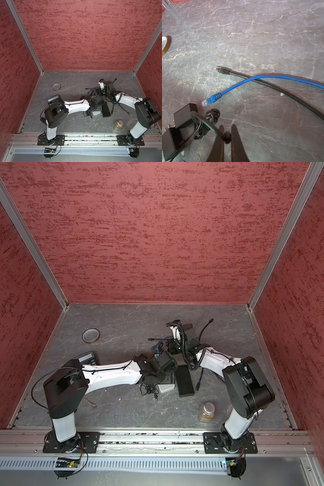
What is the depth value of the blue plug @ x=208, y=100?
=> about 181 mm
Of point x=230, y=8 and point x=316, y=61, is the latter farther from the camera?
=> no
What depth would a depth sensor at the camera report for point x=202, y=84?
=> about 230 mm
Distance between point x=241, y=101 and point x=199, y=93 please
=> about 113 mm
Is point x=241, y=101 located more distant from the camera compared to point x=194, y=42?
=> no
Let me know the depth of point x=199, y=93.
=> about 223 mm
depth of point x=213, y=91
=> about 217 mm
